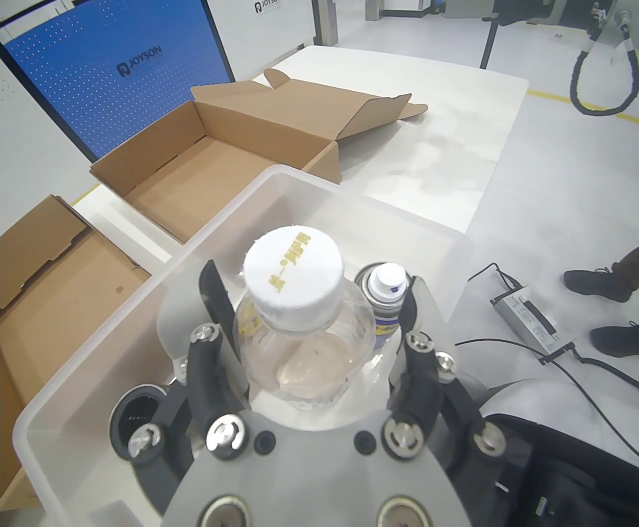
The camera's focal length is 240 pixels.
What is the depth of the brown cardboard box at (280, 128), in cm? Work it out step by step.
True span ≈ 51.4 cm
Edge pixels: (115, 192), (370, 95)
Span in the image = sqrt((370 - 115)^2 + (192 - 95)^2) = 273 px
Depth = focal length * true span / span in the image = 240 * 51.4 / 273 = 45.2 cm
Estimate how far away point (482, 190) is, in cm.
31.8
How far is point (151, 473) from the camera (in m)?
0.06
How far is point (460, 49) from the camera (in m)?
2.42
